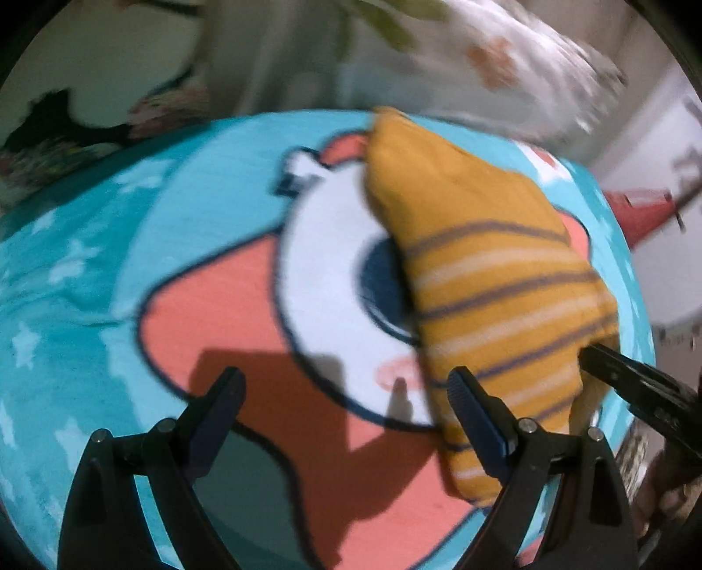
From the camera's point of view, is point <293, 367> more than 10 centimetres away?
yes
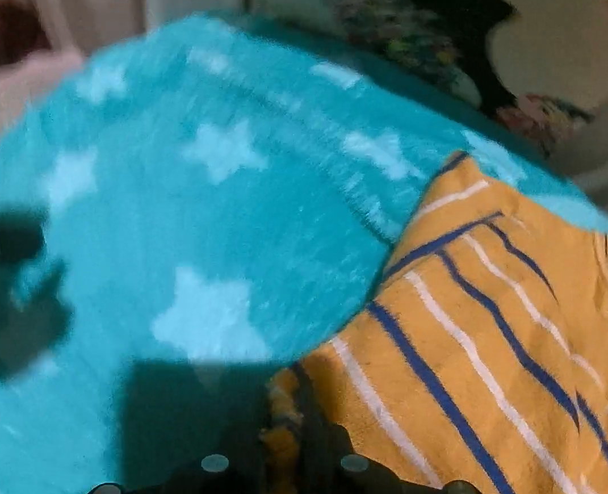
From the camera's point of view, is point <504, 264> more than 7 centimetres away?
yes
